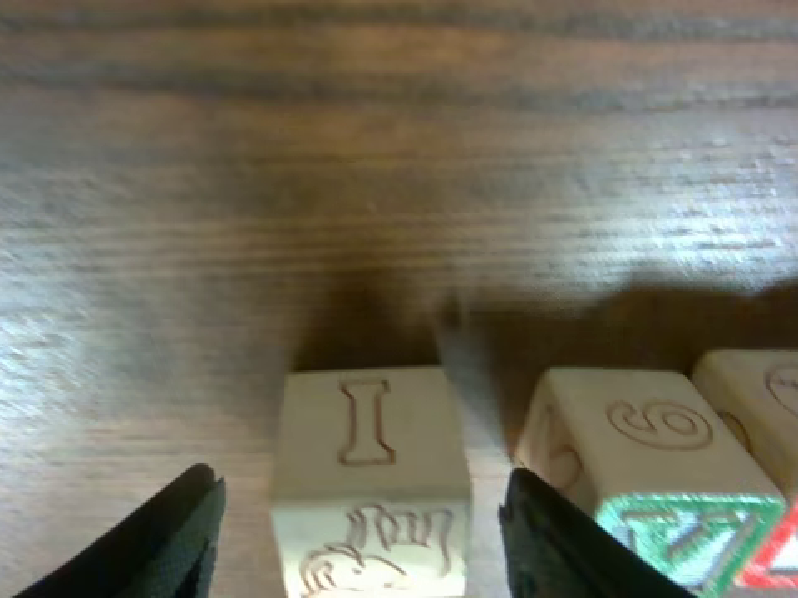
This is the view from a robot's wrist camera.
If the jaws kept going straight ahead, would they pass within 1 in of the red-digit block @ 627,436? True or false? False.
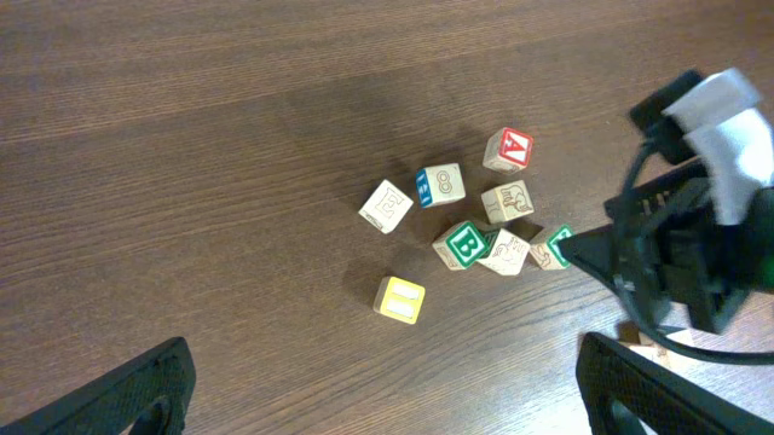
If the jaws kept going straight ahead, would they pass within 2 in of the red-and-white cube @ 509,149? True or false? False.
